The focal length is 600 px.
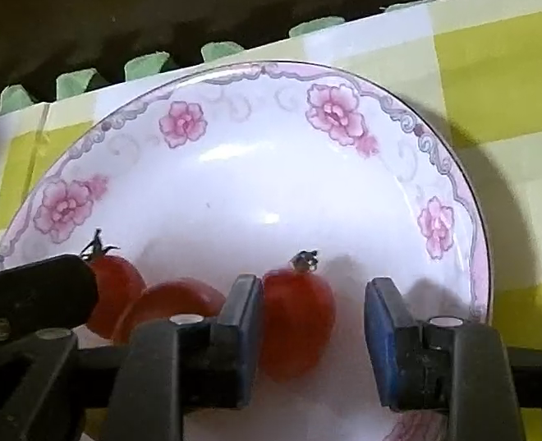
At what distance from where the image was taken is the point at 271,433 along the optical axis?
182mm

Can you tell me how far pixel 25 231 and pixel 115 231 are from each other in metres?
0.04

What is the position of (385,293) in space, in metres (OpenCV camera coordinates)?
(0.024, 0.015, 0.126)

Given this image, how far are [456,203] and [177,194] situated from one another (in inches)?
4.46

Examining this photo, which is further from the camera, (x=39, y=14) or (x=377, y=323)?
(x=39, y=14)

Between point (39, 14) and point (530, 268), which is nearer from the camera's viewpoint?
point (530, 268)

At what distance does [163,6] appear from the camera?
27.5 centimetres

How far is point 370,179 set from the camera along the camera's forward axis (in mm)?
203

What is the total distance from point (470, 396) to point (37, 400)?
56mm

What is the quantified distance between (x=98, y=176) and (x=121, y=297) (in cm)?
6.2

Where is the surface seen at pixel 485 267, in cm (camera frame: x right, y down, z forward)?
(5.5, 1.3, 15.1)

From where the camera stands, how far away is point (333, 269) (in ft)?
0.66

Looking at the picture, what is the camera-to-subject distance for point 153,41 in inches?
11.60

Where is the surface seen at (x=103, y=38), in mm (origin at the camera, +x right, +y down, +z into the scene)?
(-87, -92, 296)

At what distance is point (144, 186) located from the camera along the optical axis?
0.24 metres

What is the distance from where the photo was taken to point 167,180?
0.790 feet

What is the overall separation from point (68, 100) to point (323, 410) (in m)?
0.21

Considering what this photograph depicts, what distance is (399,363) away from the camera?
101 mm

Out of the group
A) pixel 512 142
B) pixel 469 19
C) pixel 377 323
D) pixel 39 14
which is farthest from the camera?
pixel 39 14

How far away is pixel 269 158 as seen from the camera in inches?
8.95

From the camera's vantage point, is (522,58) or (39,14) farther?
(39,14)

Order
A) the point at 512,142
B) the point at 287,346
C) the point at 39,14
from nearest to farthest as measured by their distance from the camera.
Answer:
the point at 287,346 < the point at 512,142 < the point at 39,14

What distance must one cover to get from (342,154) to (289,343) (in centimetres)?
7.2
